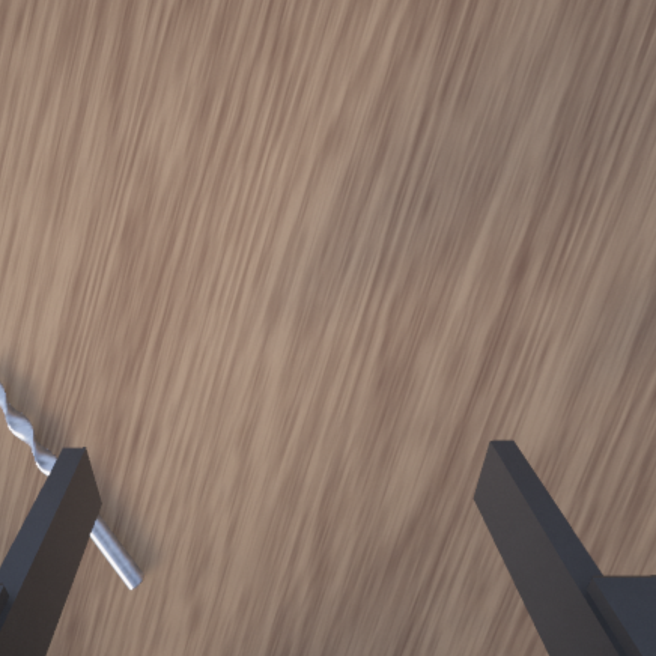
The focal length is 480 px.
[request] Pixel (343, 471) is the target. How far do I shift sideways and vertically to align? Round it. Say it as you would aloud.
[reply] right by two centimetres; down by two centimetres
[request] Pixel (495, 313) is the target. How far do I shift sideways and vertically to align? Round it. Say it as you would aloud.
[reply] right by five centimetres; up by two centimetres
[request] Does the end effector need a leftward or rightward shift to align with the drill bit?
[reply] left
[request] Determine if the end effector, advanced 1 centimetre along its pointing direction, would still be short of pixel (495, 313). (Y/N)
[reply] Y
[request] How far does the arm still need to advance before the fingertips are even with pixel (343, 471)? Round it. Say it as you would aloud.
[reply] two centimetres
